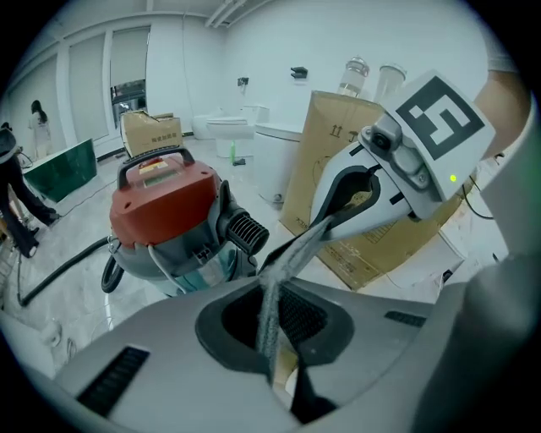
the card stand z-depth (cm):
not visible
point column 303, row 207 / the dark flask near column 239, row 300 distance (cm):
not in frame
